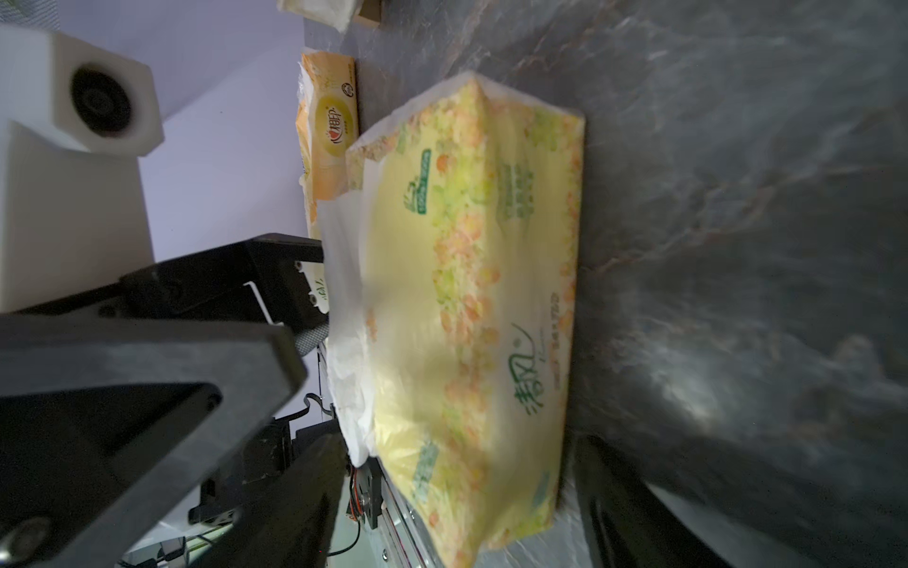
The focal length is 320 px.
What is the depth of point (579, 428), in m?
0.098
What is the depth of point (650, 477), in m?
0.080
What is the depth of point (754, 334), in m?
0.061
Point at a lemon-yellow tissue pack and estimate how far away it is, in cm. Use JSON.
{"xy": [465, 170], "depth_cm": 7.5}
